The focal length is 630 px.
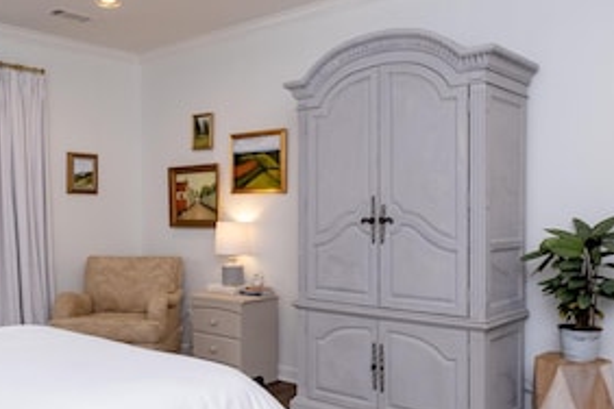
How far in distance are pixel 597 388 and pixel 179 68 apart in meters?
3.91

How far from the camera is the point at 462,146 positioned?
10.8ft

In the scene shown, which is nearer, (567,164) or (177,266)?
(567,164)

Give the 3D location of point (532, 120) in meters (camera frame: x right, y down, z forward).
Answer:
(1.23, -0.46, 3.65)

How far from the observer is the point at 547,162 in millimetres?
3597

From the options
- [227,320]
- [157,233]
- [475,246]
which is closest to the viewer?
[475,246]

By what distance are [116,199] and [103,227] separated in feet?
0.94

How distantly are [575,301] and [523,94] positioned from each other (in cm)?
115

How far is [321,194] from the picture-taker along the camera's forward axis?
3.82 m

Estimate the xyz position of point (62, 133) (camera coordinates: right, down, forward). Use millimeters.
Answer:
(-2040, -584, 5040)

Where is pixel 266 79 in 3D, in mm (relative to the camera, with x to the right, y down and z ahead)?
(-327, -950, 4800)

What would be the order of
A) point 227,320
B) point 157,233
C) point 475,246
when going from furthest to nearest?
point 157,233, point 227,320, point 475,246

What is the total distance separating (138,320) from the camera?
14.4ft

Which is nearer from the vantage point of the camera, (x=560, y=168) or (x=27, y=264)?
(x=560, y=168)

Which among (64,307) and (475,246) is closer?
(475,246)

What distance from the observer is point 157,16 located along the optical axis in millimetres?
4549

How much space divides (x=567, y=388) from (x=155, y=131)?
385 centimetres

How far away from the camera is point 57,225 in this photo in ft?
16.3

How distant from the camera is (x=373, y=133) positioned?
11.7 feet

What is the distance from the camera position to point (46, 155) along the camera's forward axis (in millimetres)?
4850

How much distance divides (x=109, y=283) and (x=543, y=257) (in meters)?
3.20

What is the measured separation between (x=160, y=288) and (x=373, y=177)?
2110 millimetres

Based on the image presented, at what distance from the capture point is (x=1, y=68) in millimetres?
4579
